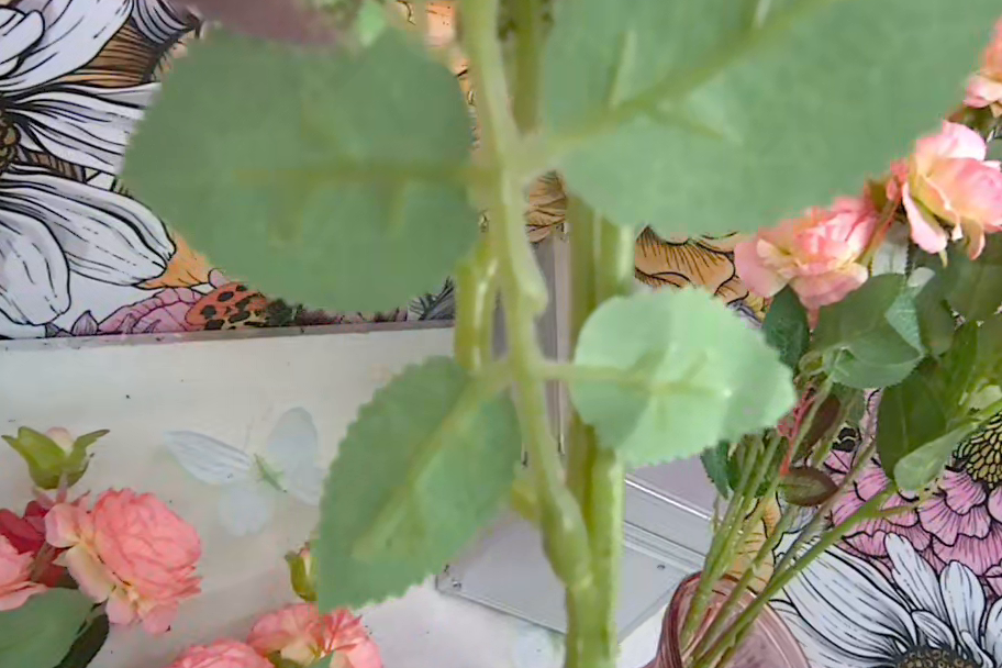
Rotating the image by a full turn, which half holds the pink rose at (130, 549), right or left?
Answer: left
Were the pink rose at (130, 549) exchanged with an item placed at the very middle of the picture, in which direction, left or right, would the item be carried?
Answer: left
